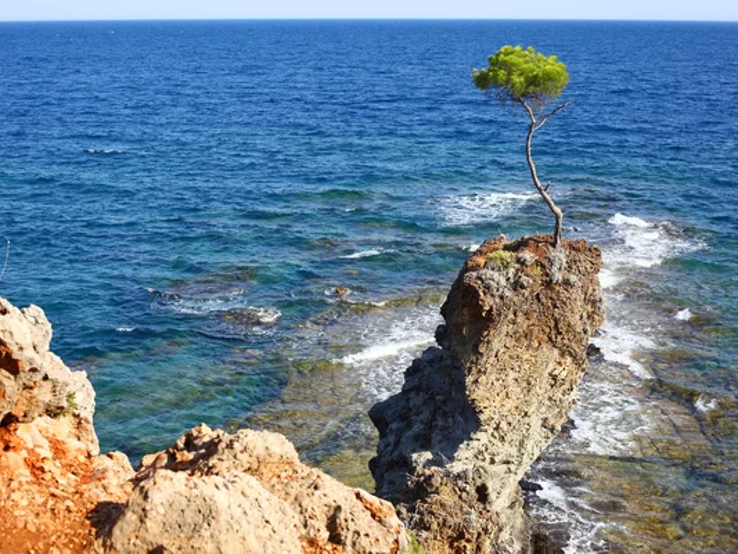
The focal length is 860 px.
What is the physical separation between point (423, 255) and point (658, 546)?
3132 centimetres

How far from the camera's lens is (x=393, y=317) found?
4938 cm

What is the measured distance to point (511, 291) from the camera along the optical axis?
27.5 meters

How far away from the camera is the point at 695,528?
105ft

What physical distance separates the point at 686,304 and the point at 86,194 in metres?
50.3

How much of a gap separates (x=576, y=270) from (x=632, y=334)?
19910mm

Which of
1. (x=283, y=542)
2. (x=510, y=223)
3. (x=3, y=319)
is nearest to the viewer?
(x=283, y=542)

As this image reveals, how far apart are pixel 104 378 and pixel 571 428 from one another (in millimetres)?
22799

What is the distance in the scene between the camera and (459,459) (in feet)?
88.8

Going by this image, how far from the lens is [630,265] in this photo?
5746cm

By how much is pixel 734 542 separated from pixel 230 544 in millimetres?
23392

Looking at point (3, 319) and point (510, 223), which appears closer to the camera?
point (3, 319)

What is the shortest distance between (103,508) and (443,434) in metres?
14.4

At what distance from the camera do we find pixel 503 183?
3121 inches

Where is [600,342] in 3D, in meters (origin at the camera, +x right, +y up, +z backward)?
(12.43, -3.54, -46.39)

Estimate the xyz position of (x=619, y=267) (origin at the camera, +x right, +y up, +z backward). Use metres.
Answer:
(16.52, 0.59, -56.91)

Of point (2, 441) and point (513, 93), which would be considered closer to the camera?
point (2, 441)

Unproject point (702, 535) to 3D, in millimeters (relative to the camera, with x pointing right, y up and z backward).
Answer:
(12174, -9425, -31550)

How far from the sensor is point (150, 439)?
37594mm

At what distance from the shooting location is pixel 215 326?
48116mm

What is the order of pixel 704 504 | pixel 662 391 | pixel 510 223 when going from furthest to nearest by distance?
pixel 510 223
pixel 662 391
pixel 704 504

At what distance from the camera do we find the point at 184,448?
63.7ft
